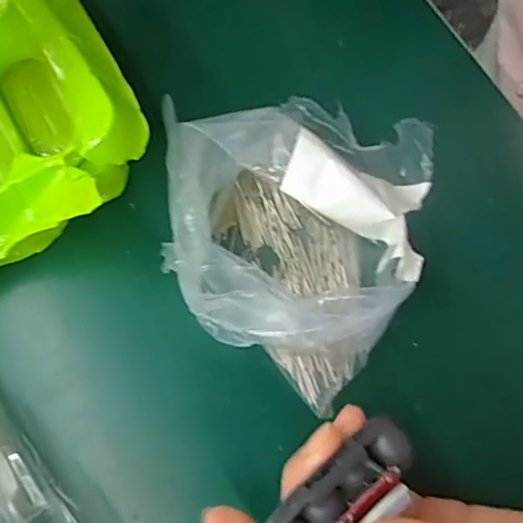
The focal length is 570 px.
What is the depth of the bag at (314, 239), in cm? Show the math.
Opposite edges: (316, 104), (318, 418)
Physical span ~ 14.1 cm
Apparent span = sqrt((318 - 316)**2 + (418 - 104)**2) = 314 px
Depth = focal length * physical span / apparent span = 570 * 14.1 / 314 = 25.6 cm
